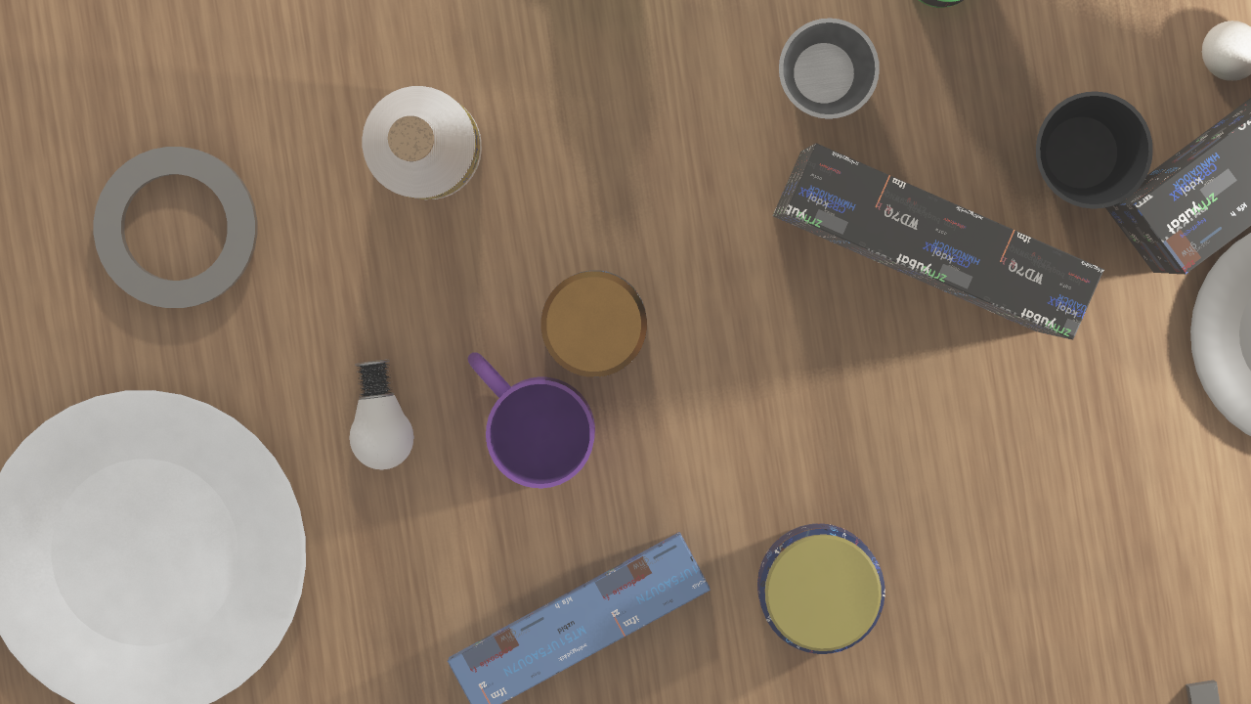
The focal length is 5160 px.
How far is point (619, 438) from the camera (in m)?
3.70
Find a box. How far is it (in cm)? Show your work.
Position in the image: (937, 242)
Opposite edges: (790, 177), (1086, 307)
Span in pixels = √((1086 − 790)² + (307 − 177)²) = 323 px
Physical span ≈ 21.8 cm
Depth = focal length × physical span ÷ span in pixels = 5160 × 21.8 ÷ 323 = 348.3 cm
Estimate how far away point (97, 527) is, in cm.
369.6
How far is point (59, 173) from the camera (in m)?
3.69
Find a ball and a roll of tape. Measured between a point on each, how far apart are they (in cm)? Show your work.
Ball: at (1229, 50), depth ≈ 364.9 cm
Roll of tape: at (119, 250), depth ≈ 367.2 cm
Difference across the image ≈ 80.0 cm
Depth difference = 367.2 − 364.9 = 2.3 cm
Distance = √(difference across the image² + depth difference²) = √(80.0² + 2.3²) = 80.0 cm
